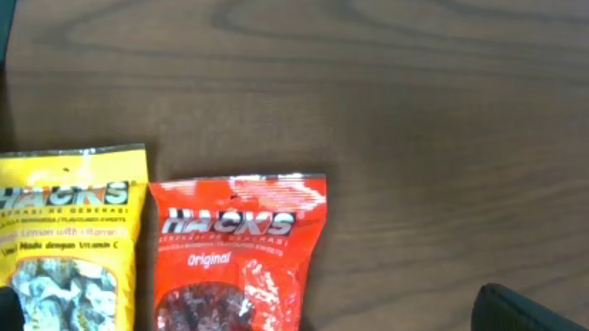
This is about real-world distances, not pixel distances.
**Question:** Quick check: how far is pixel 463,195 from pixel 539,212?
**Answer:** 5.1 cm

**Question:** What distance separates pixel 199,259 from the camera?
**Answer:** That's 27.1 cm.

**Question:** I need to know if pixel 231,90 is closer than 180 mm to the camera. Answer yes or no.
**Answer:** no

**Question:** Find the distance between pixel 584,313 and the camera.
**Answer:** That's 31.1 cm.

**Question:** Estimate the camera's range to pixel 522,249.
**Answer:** Roughly 32.1 cm.

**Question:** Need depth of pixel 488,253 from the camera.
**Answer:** 31.8 cm or so.

